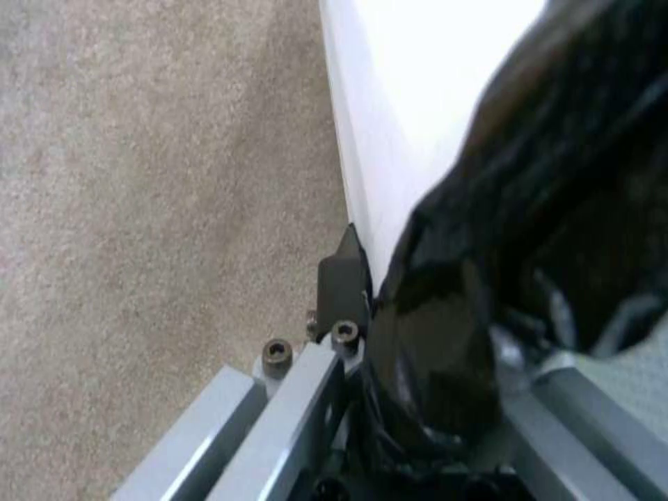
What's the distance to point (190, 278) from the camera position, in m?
0.260 m

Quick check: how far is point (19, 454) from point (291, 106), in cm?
26.9 cm

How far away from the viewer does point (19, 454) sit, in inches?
8.6 in

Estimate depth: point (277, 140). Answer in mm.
293 mm

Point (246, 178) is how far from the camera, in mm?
281 mm

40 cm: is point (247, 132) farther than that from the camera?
no

